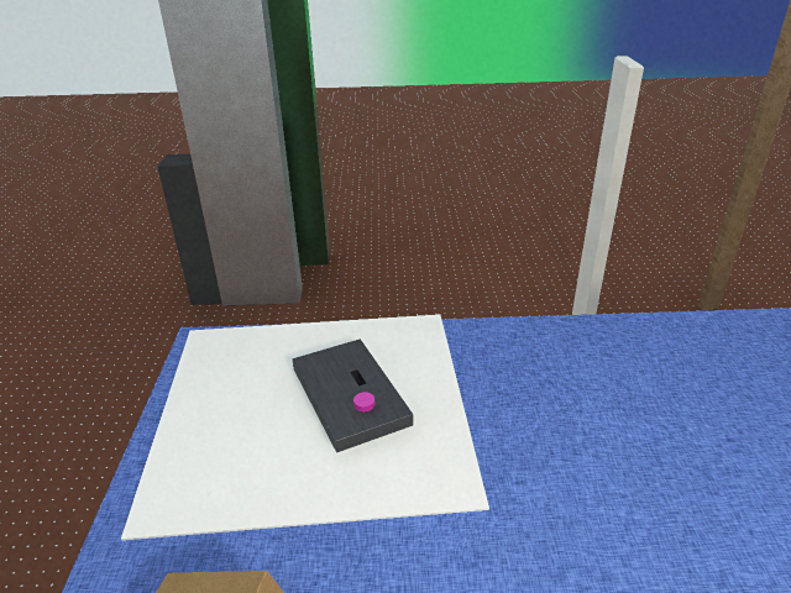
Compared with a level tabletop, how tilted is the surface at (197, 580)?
23 degrees
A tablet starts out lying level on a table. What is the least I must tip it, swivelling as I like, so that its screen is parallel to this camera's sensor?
57 degrees
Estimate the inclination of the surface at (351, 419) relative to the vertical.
90 degrees
